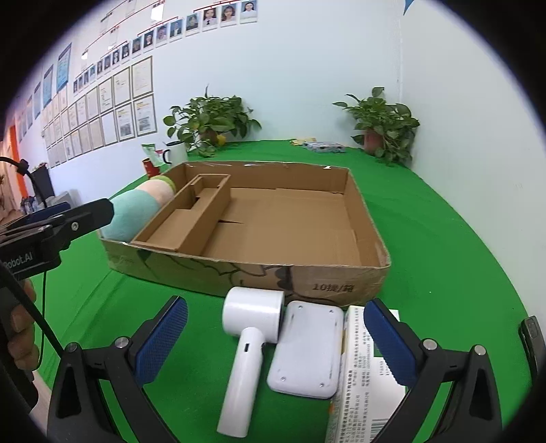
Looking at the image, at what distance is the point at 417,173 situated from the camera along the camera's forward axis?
0.781m

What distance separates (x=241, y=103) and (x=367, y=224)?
1177 mm

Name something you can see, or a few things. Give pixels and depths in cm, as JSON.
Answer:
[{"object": "white dryer", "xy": [251, 341], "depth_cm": 17.1}]

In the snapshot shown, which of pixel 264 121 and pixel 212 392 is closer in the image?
pixel 212 392

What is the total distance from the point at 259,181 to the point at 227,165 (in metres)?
0.093

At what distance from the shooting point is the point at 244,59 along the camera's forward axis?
2.999 ft

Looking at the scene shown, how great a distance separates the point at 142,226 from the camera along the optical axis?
271 mm

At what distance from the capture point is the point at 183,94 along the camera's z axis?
1079 millimetres

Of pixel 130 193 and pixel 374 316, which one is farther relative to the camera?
pixel 130 193

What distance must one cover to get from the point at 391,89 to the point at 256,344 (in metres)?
1.366

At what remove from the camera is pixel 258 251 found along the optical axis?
0.325 metres

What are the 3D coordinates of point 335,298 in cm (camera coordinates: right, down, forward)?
(6.8, 7.1, 22.1)

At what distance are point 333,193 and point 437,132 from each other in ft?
1.974

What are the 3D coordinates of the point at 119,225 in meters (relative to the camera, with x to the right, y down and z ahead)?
(-0.223, -0.013, 0.239)

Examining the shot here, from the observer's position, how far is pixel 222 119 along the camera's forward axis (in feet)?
2.906

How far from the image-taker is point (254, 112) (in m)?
1.113

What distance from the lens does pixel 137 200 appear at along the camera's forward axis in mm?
272

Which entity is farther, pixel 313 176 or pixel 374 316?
pixel 313 176
